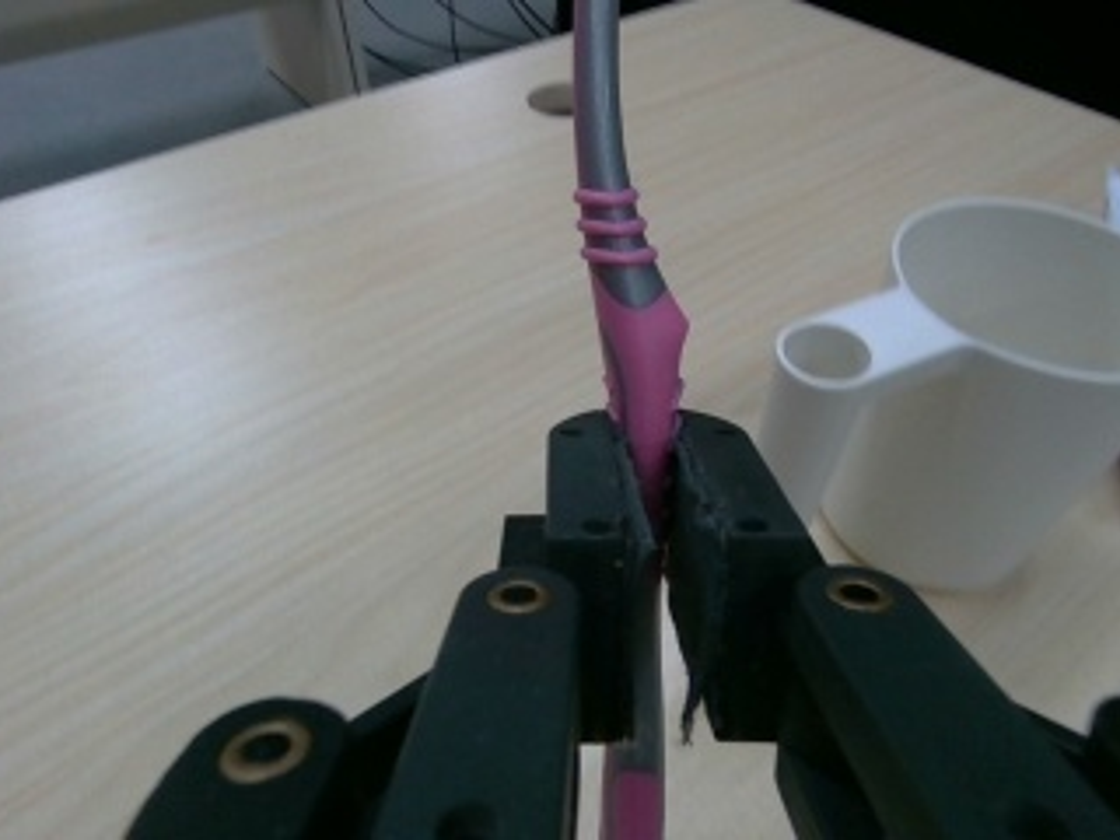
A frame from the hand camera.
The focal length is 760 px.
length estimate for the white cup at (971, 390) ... 4.5 in
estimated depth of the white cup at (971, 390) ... 7.0 in
